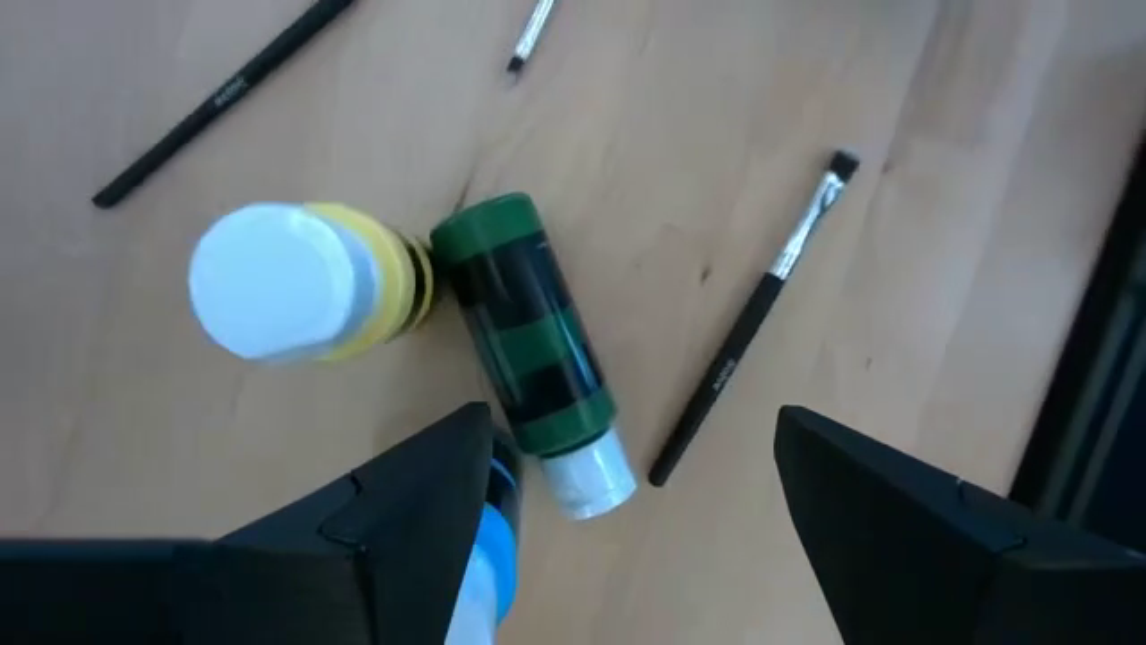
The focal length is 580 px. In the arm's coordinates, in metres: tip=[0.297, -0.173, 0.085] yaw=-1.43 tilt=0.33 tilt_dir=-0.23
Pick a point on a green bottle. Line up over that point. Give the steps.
Green bottle: at (532, 341)
Going straight down, the gripper lands at: (587, 383)
Error right in the picture ≈ -0.015 m
Error up in the picture ≈ 0.012 m
Picture right, in the arm's axes = (cos(yaw), sin(yaw)) = (cos(-1.43), sin(-1.43)) = (0.140, -0.990)
Picture up, in the arm's axes = (-sin(yaw), cos(yaw)) = (0.990, 0.140)
Move = error right · picture right + error up · picture up = -0.015 · (0.140, -0.990) + 0.012 · (0.990, 0.140) = (0.010, 0.017) m
Target = tip + move = (0.297, -0.173) + (0.010, 0.017) = (0.307, -0.156) m
Length of the move = √(0.010² + 0.017²) = 0.01972 m
Lined up to begin with (within 0.02 m)? 0.01972 < 0.02, so yes
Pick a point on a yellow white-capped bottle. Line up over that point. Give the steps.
Yellow white-capped bottle: at (296, 289)
Going straight down, the gripper lands at: (587, 383)
Error right in the picture ≈ -0.058 m
Error up in the picture ≈ 0.026 m
Picture right, in the arm's axes = (cos(yaw), sin(yaw)) = (cos(-1.43), sin(-1.43)) = (0.140, -0.990)
Picture up, in the arm's axes = (-sin(yaw), cos(yaw)) = (0.990, 0.140)
Move = error right · picture right + error up · picture up = -0.058 · (0.140, -0.990) + 0.026 · (0.990, 0.140) = (0.018, 0.061) m
Target = tip + move = (0.297, -0.173) + (0.018, 0.061) = (0.315, -0.112) m
Length of the move = √(0.018² + 0.061²) = 0.064 m
Lined up to begin with (within 0.02 m)? 0.064 ≥ 0.02, so no
